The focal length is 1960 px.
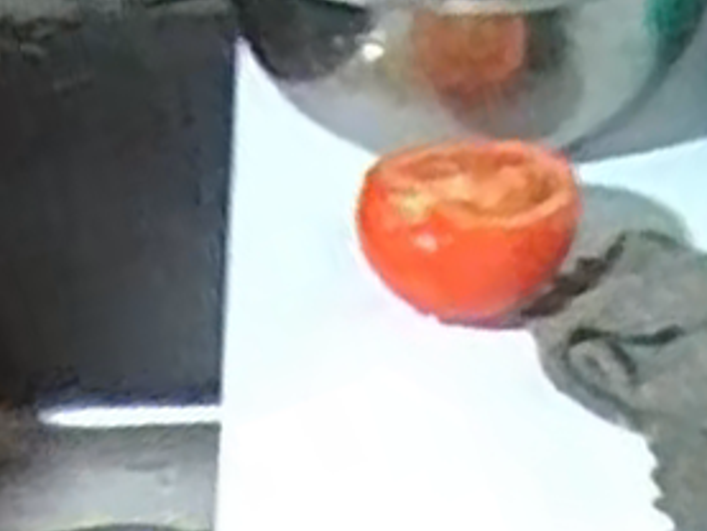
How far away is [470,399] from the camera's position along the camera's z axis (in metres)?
0.59

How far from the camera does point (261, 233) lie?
652 millimetres

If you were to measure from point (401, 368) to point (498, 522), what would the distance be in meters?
0.06

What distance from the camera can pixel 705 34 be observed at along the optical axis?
0.69 m

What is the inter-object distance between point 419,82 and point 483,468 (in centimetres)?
13.7

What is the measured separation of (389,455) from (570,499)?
0.07m

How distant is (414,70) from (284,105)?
0.05 metres

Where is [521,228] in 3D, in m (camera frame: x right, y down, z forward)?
(0.050, -0.011, 0.576)

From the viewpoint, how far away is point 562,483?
55.7 centimetres

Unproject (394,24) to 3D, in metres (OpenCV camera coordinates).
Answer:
(0.013, -0.077, 0.629)

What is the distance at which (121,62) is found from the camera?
2.957 ft

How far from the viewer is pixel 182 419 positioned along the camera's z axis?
3.133 feet

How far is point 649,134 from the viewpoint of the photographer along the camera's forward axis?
68.3 cm

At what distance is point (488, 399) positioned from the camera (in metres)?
0.59

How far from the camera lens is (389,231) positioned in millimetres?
590

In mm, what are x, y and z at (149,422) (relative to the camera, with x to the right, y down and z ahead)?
(-98, 75, 955)
